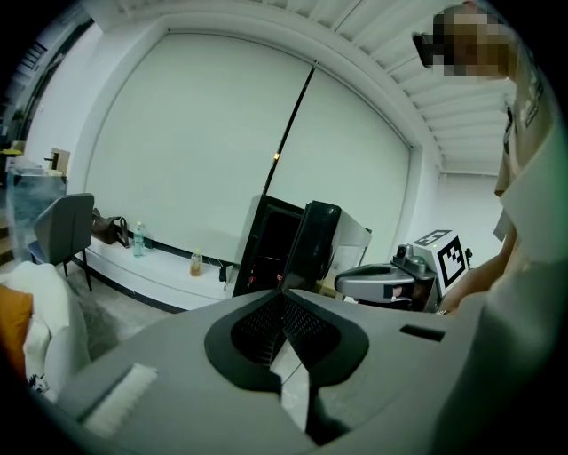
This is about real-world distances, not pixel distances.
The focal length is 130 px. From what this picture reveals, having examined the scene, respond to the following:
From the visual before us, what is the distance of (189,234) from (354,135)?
1.734 meters

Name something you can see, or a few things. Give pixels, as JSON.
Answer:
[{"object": "fridge", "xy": [274, 245]}]

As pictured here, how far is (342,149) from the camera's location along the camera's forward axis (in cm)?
110.9

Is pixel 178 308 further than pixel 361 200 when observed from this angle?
No

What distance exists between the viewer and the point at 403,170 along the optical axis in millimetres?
1397

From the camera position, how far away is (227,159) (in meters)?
0.862

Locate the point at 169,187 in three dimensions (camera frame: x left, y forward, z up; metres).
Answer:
(0.806, 0.775, 0.259)

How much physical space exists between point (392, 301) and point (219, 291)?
3.183 ft

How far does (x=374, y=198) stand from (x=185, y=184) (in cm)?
177.4

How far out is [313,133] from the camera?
101.5 cm

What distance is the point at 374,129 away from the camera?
1169mm

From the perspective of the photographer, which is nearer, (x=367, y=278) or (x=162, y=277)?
(x=367, y=278)

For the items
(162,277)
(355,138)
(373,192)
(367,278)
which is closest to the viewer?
(367,278)

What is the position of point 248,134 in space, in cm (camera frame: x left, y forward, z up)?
(25.6, 86.5, 66.0)

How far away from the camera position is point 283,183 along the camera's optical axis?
40.61 inches

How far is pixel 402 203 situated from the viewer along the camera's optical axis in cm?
147.0

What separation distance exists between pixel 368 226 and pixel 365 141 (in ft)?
3.022

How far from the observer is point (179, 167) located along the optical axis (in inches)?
30.35
